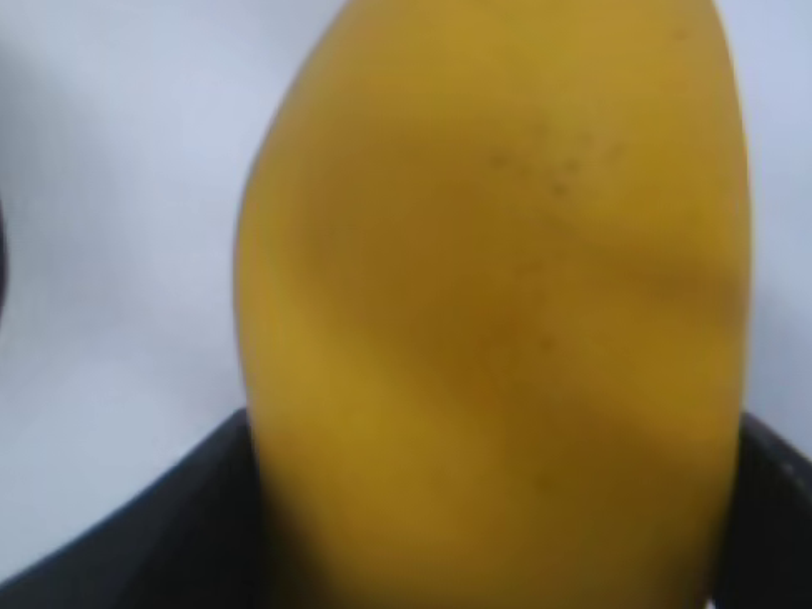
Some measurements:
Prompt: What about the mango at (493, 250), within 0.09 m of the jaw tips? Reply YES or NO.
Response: YES

